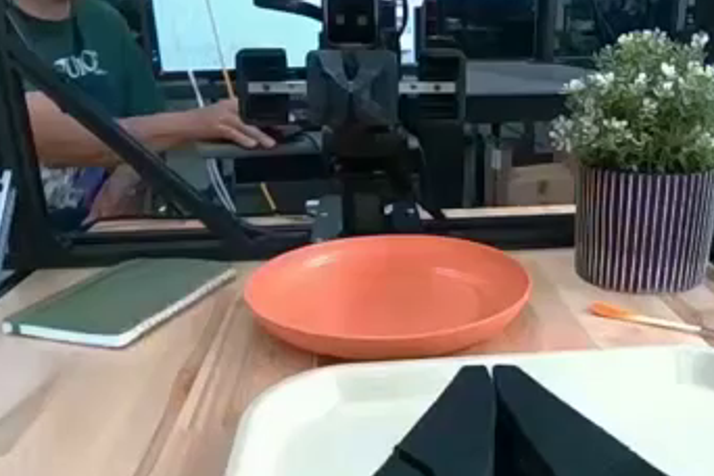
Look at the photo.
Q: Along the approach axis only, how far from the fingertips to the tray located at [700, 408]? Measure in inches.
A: 12.4
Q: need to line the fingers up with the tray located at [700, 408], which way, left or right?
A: right
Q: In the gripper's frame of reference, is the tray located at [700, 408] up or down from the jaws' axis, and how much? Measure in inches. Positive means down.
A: 7.8
